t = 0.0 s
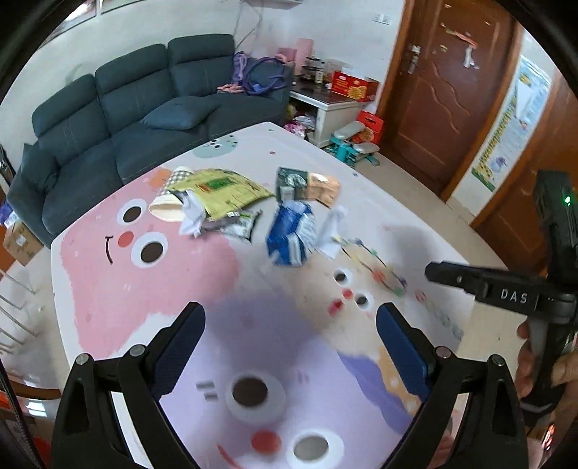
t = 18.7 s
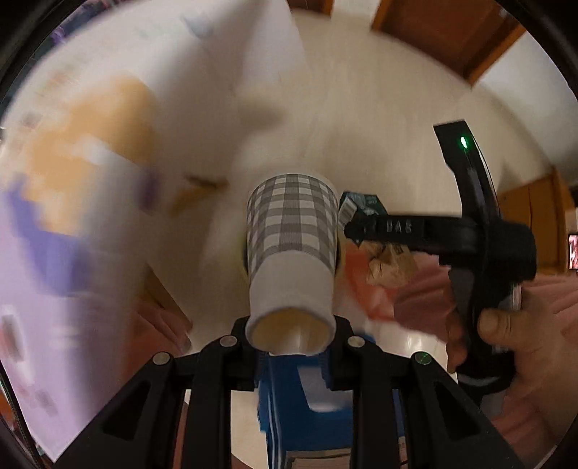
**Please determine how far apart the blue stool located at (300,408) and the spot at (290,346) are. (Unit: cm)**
37.4 cm

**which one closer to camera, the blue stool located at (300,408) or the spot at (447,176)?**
the blue stool located at (300,408)

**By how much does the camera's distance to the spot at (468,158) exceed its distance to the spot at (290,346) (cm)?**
2.6 cm

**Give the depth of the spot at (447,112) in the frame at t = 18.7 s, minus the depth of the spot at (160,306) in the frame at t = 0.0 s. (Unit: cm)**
60.1 cm

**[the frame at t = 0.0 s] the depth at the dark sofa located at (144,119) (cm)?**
92.7 cm

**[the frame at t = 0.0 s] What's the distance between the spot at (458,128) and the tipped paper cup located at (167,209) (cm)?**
203.2 cm

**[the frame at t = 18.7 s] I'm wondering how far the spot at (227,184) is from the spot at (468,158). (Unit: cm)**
73.8 cm

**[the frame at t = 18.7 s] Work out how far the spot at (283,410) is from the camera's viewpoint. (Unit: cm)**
32.6 cm

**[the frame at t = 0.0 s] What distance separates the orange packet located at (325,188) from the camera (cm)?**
35.7 cm

